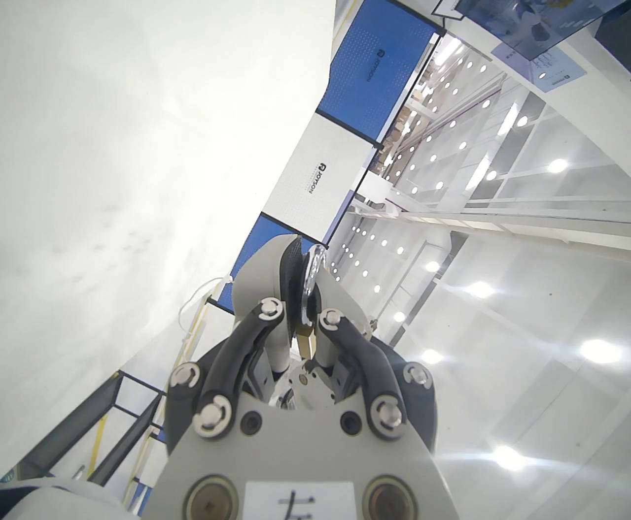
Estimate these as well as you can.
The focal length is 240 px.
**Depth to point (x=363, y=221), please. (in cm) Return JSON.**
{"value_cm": 802}

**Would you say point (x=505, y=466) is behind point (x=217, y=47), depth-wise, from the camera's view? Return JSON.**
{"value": true}

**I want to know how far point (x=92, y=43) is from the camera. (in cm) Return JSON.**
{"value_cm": 9}

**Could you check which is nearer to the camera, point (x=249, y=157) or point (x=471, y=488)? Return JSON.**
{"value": "point (x=249, y=157)"}

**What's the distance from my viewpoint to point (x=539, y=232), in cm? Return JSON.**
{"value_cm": 367}

